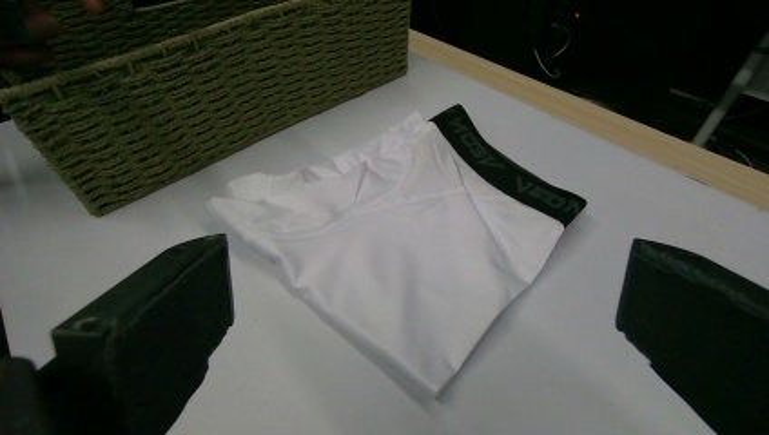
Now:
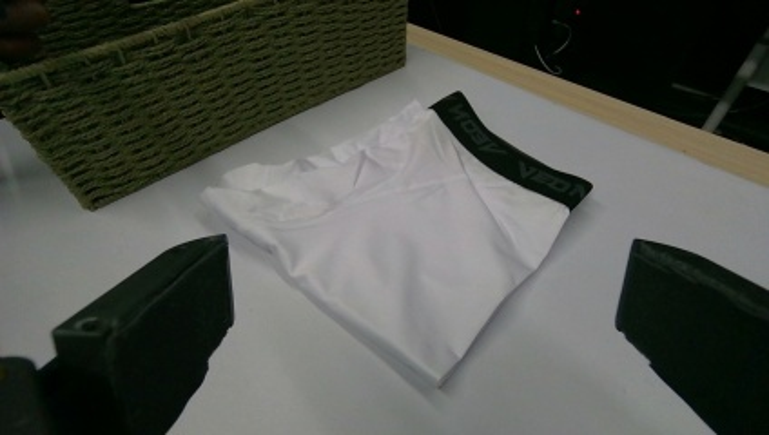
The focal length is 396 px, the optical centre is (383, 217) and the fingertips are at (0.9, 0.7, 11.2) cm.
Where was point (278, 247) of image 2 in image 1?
[282, 258]
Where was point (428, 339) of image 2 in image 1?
[426, 351]
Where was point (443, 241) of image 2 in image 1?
[441, 255]
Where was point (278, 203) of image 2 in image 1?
[281, 214]
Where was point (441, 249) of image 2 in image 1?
[440, 262]
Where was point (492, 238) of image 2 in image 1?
[489, 252]
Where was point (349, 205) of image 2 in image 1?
[350, 217]
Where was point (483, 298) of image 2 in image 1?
[479, 311]
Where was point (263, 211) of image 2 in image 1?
[267, 221]
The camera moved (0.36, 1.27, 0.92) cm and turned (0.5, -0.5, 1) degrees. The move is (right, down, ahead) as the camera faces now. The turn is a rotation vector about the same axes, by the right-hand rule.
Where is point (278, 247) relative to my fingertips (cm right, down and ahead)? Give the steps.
Same point in image 1: (282, 258)
Lens distortion: small
With the camera's turn undone = (282, 258) rotated by (-0.5, 0.5, -1) degrees = (286, 263)
Disparity in y = 263 − 247 = 16 px
Pixels from centre = 263 − 217 = 46 px
Depth = (focal length × move down − pixels from centre × move ahead) / disparity = (396 × 1.27 − 46 × 0.92) / 16 = (502.92 − 42.32) / 16 = 460.6 / 16 = 28.8 cm
Right of the camera = (x − centre x) × depth / focal length = (278 − 383) × 28.8 / 396 = -7.6 cm
Down from the camera = (y − centre y) × depth / focal length = (247 − 217) × 28.8 / 396 = 2.2 cm
From the fingertips = (right, down, depth) − fingertips = (-7.6, 2.2, 28.8) − (0.9, 0.7, 11.2) = (-8.5, 1.5, 17.6) cm
Between the fingers? no
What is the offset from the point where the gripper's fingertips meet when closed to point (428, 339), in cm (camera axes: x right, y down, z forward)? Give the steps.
Same point in image 1: (426, 351)
Lens distortion: small, but the parallax is too slight for a reliable depth
Depth ≈ 23.1 cm
Right of the camera = (x − centre x) × depth / focal length = (428 − 383) × 23.1 / 396 = 2.6 cm
Down from the camera = (y − centre y) × depth / focal length = (339 − 217) × 23.1 / 396 = 7.1 cm
From the fingertips = (right, down, depth) − fingertips = (2.6, 7.1, 23.1) − (0.9, 0.7, 11.2) = (1.7, 6.4, 11.9) cm
Between the fingers? no
